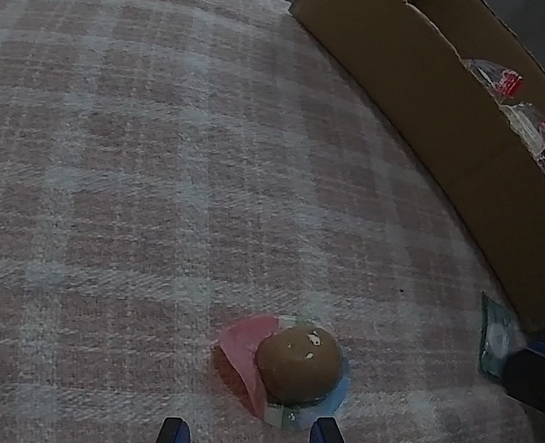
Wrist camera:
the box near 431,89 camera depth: 20 centimeters.
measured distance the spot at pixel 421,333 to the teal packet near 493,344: 6 centimeters.
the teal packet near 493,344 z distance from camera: 19 centimeters.
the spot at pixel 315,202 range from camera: 18 centimeters.
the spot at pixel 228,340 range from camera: 13 centimeters.
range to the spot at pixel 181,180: 16 centimeters.
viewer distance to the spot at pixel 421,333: 17 centimeters.
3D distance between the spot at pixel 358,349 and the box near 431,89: 14 centimeters.
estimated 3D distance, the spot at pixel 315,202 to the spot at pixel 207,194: 5 centimeters.
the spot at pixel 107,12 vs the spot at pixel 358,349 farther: The spot at pixel 107,12.
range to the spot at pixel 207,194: 16 centimeters.
